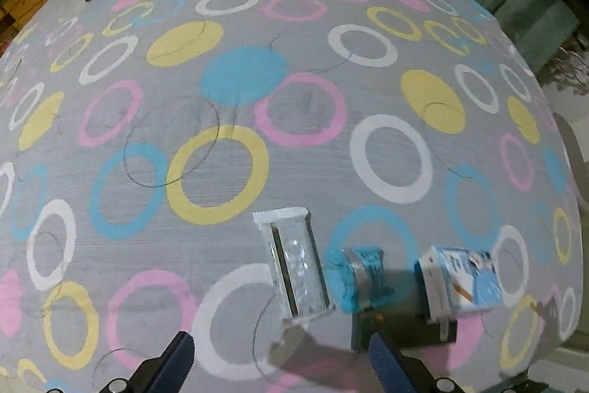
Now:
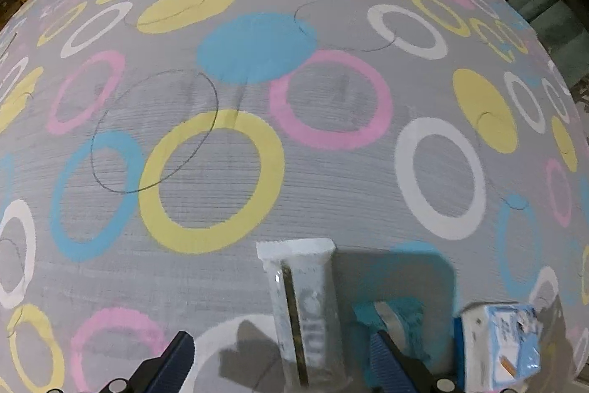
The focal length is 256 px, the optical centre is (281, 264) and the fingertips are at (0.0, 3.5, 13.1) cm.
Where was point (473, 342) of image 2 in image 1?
[429, 277]
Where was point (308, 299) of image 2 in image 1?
[291, 246]
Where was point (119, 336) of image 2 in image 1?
[152, 292]
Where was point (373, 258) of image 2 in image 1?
[339, 219]
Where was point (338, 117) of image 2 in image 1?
[305, 124]
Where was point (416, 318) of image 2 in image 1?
[375, 256]
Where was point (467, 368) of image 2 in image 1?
[429, 299]
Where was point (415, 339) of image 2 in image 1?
[375, 273]
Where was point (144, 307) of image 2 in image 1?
[172, 267]
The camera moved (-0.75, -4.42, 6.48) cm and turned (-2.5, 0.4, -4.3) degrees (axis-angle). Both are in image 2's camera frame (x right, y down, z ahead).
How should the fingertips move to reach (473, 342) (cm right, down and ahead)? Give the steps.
Same point in image 1: (429, 277)
Lens distortion: too large to triangulate
Depth ≈ 14.3 cm
Right of the camera ≈ 14.1 cm
Down from the camera ≈ 5.7 cm
Offset = (right, down, depth) - fingertips = (14.1, 5.7, 14.3) - (0.0, 3.5, 13.1) = (14.1, 2.2, 1.2) cm
Is that point where the fingertips would close? no
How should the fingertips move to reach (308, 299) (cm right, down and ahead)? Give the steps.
Same point in image 1: (291, 246)
Lens distortion: small
Without the rotation = (291, 246) rotated by (2.5, -0.4, 4.3) degrees = (291, 235)
Shift in y = 235 - 299 = -64 px
Pixels from centre = 235 - 264 = -29 px
Depth = (focal length × move down - pixels from centre × move ahead) / shift = (256 × (-4.42) - (-29) × 6.48) / (-64) = (-1131.52 - (-187.92)) / (-64) = -943.6 / (-64) = 14.7 cm
Right of the camera = (x - centre x) × depth / focal length = (308 - 281) × 14.7 / 256 = 1.6 cm
Down from the camera = (y - centre y) × depth / focal length = (299 - 264) × 14.7 / 256 = 2.0 cm
Offset = (right, down, depth) - fingertips = (1.6, 2.0, 14.7) - (0.0, 3.5, 13.1) = (1.6, -1.5, 1.6) cm
Is that point where the fingertips would close? no
